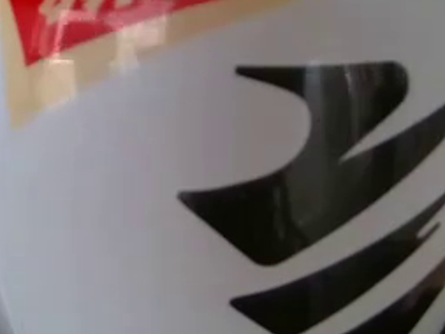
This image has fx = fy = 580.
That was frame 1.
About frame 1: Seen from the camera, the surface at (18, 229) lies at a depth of 6.1 cm.
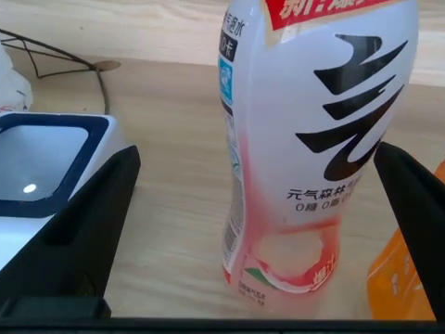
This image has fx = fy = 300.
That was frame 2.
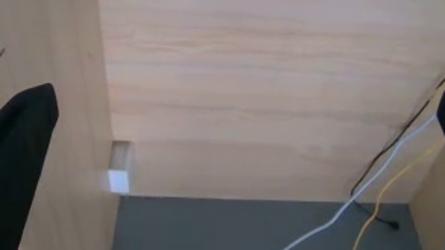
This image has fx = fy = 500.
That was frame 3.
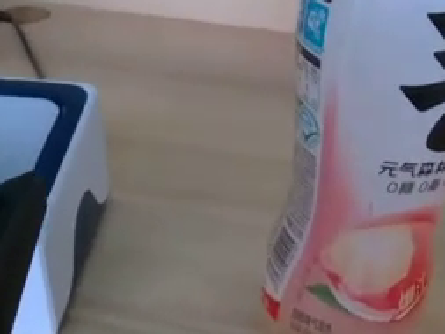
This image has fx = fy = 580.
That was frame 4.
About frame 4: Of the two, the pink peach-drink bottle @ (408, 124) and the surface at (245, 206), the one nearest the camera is the pink peach-drink bottle @ (408, 124).
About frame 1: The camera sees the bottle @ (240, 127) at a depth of 5.7 cm.
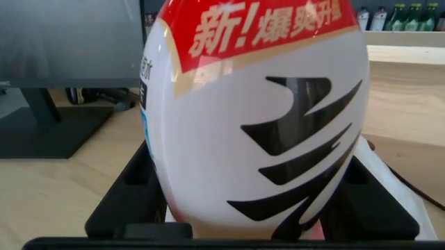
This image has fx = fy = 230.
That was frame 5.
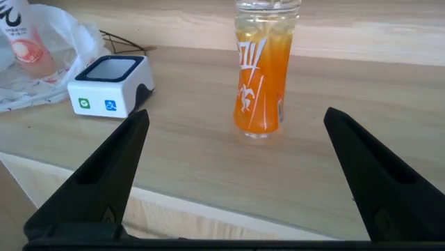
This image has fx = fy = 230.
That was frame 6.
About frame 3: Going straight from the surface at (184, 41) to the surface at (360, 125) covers 42.1 cm.
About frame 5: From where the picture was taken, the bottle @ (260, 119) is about 5.8 cm away.
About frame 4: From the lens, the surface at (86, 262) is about 28.4 cm away.
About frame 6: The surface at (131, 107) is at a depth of 36.7 cm.
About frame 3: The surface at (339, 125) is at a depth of 107.9 cm.
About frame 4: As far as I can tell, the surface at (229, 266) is 28.7 cm from the camera.
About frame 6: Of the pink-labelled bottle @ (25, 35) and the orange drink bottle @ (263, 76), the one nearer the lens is the orange drink bottle.
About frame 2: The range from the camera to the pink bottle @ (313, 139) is 9.2 cm.
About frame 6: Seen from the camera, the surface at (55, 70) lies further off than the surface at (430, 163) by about 26.5 cm.
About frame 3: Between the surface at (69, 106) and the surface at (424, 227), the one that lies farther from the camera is the surface at (424, 227).
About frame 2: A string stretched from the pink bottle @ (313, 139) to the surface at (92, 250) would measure 7.0 cm.
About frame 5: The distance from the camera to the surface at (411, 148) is 38.3 cm.
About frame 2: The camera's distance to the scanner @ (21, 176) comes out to 19.2 cm.
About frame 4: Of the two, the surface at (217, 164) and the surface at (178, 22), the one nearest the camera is the surface at (217, 164).
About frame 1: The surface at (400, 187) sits 6.3 cm from the camera.
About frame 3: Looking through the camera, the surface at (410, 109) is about 105.0 cm away.
